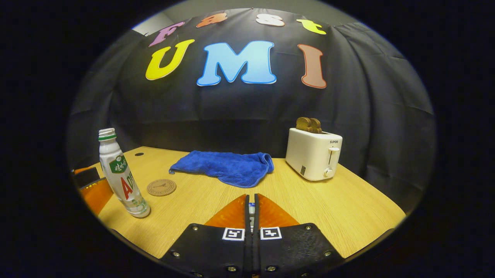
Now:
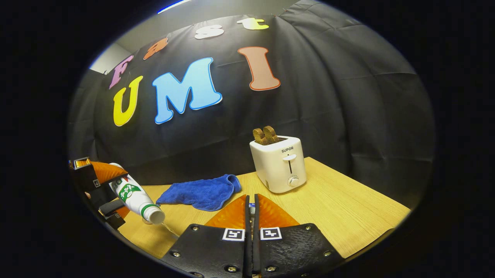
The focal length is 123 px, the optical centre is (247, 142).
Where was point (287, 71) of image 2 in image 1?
[333, 77]
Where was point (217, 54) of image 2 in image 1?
[278, 42]
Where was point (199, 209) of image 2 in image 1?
[228, 184]
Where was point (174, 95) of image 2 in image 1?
[227, 64]
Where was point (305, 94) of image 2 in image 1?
[344, 102]
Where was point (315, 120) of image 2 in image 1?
[345, 127]
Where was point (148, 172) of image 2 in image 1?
[165, 132]
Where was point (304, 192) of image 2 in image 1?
[333, 185]
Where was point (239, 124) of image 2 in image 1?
[284, 110]
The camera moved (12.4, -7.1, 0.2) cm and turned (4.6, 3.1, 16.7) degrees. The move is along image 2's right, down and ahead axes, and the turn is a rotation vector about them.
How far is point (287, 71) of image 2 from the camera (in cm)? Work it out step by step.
In image 1: (333, 77)
Lens distortion: too large to triangulate
Depth by eye: about 55.3 cm
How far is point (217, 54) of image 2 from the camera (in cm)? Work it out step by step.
In image 1: (278, 42)
Lens distortion: too large to triangulate
Depth by eye: about 48.9 cm
